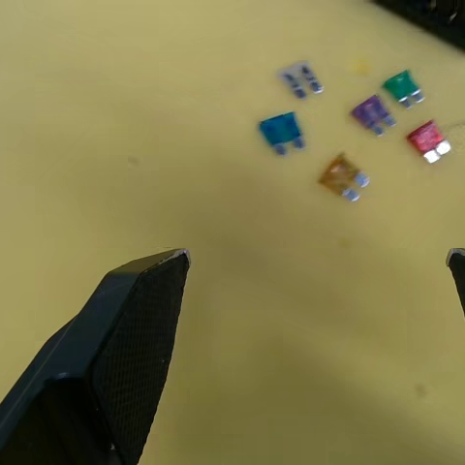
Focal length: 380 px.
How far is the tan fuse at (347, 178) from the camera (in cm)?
18.5
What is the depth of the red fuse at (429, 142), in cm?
20.1
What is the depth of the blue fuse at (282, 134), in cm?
19.0
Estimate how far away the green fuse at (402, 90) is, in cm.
20.7
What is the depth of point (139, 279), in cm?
7.3
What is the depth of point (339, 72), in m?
0.21
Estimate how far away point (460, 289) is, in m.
0.10
